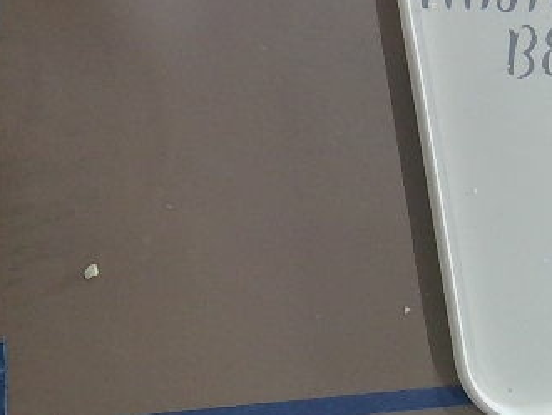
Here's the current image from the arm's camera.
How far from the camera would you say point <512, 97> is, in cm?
Looks like 41.5 cm.

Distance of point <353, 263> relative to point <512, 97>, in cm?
My estimate is 13.0 cm.

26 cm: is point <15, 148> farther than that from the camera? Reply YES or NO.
YES

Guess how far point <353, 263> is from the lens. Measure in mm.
About 368 mm from the camera.

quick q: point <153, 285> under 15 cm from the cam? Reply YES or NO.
NO

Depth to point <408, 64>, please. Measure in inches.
Point <408, 64> sits about 15.8 in away.

